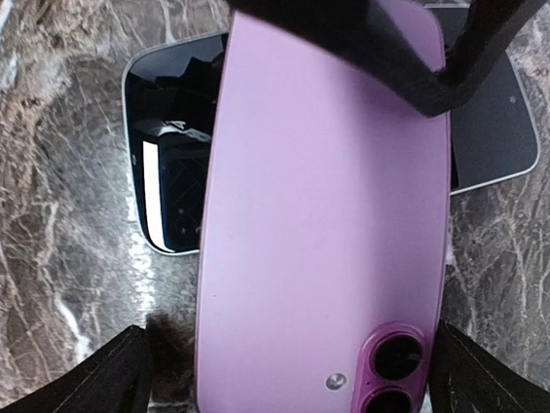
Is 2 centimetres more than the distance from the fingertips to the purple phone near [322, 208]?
no
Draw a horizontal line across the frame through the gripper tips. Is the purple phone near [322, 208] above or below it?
above
